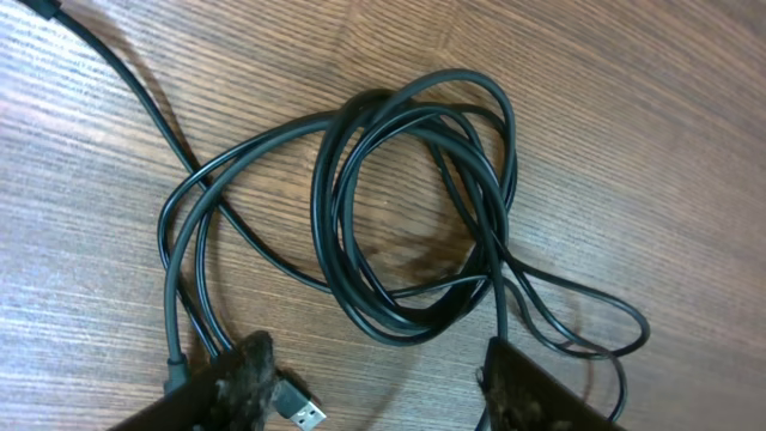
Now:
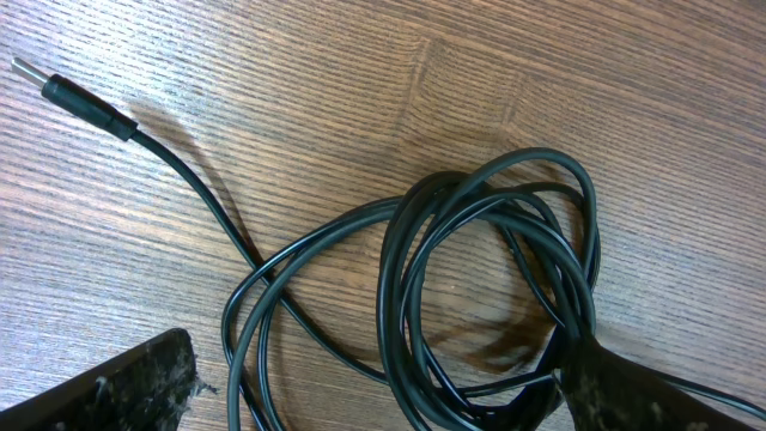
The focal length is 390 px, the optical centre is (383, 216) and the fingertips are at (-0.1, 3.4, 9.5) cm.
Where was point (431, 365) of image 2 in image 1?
[361, 266]
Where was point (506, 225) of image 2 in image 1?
[434, 142]
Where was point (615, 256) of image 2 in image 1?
[530, 183]
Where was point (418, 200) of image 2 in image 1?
[350, 108]
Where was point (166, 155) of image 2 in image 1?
[96, 43]
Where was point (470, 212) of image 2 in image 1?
[400, 123]
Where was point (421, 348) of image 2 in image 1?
[353, 248]
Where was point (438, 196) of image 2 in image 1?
[370, 107]
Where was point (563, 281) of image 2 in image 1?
[483, 200]
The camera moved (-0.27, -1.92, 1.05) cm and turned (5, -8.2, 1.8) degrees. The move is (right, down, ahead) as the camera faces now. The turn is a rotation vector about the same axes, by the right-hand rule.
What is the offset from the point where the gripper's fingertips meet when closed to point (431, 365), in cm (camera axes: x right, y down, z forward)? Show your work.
Match in image 1: (361, 266)
Lens distortion: small
Corrected for the turn = (361, 266) rotated by (-5, 8.2, -1.8) degrees = (419, 301)
Parallax in y = 301 - 365 = -64 px
Pixels from centre = 301 - 216 = 85 px
Depth = (focal length × move down - pixels from centre × move ahead) / parallax = (390 × (-1.92) - 85 × 1.05) / (-64) = (-748.8 - 89.25) / (-64) = -838.05 / (-64) = 13.1 cm
Right of the camera = (x - centre x) × depth / focal length = (431 - 383) × 13.1 / 390 = 1.6 cm
Down from the camera = (y - centre y) × depth / focal length = (365 - 216) × 13.1 / 390 = 5.0 cm
From the fingertips = (right, down, depth) - fingertips = (1.6, 5.0, 13.1) - (-0.1, 3.4, 9.5) = (1.7, 1.6, 3.6) cm
Between the fingers? no
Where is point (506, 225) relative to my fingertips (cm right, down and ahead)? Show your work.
Match in image 1: (434, 142)
Lens distortion: small
Corrected for the turn = (434, 142) rotated by (-5, 8.2, -1.8) degrees = (489, 173)
Parallax in y = 173 - 225 = -52 px
Pixels from centre = 173 - 216 = -43 px
Depth = (focal length × move down - pixels from centre × move ahead) / parallax = (390 × (-1.92) - (-43) × 1.05) / (-52) = (-748.8 - (-45.15)) / (-52) = -703.65 / (-52) = 13.5 cm
Right of the camera = (x - centre x) × depth / focal length = (506 - 383) × 13.5 / 390 = 4.3 cm
Down from the camera = (y - centre y) × depth / focal length = (225 - 216) × 13.5 / 390 = 0.3 cm
From the fingertips = (right, down, depth) - fingertips = (4.3, 0.3, 13.5) - (-0.1, 3.4, 9.5) = (4.4, -3.1, 4.0) cm
Between the fingers? no
